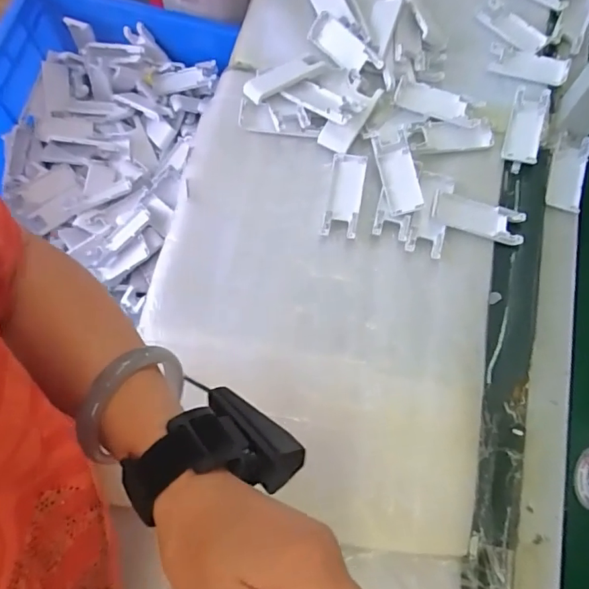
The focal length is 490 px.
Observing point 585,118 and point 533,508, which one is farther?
point 585,118

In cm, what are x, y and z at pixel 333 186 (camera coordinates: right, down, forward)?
(4.6, -12.5, 57.4)

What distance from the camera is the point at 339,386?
496 millimetres

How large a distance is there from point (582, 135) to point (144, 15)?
64.7cm

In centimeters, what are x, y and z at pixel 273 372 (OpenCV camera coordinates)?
(-2.1, 7.9, 50.0)

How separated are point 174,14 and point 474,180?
526mm

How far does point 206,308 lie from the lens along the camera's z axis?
51.8cm

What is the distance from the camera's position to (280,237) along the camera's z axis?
1.807 feet

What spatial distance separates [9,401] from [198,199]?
0.386 metres

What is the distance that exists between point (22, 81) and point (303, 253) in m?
0.553

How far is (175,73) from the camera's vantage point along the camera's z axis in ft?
2.626

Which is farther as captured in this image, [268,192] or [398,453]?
[268,192]

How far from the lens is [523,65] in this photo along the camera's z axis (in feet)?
2.141

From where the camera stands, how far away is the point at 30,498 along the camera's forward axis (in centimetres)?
21.8

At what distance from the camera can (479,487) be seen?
478mm

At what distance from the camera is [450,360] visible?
19.63 inches

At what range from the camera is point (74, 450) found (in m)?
0.243

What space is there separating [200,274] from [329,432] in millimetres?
212

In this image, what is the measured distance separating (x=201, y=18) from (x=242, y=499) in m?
0.745

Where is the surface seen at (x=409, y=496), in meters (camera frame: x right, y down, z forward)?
(0.108, 0.189, 0.463)

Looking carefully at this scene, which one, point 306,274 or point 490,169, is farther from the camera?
point 490,169
